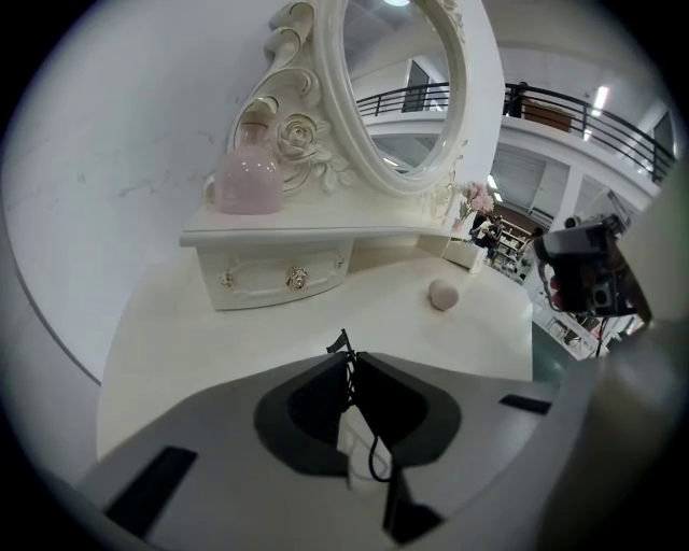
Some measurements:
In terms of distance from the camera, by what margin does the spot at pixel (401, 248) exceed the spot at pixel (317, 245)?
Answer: Around 11.9 inches, I think.
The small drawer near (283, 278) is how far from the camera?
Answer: Roughly 6.2 inches from the viewpoint.
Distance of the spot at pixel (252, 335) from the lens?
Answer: About 5.5 inches from the camera.
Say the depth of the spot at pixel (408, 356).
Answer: The camera is 6.1 inches from the spot at pixel (408, 356).
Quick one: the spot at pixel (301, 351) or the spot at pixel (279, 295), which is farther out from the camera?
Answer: I'd go with the spot at pixel (279, 295).
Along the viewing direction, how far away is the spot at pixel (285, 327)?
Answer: I'd say 6.2 inches.
